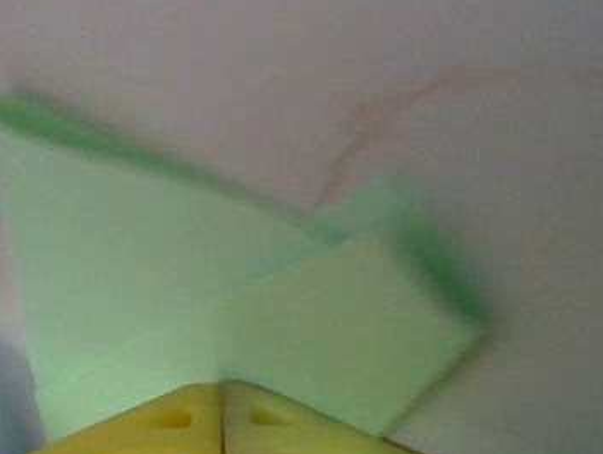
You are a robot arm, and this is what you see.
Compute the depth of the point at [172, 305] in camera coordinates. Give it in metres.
0.10 m.

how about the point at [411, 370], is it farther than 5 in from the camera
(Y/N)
N.

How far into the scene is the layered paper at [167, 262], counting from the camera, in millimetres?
94 mm.

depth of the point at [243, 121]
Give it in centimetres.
7 cm.

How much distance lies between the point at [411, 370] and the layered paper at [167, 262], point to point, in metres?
0.04 m.

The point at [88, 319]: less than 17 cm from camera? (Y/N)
Y.

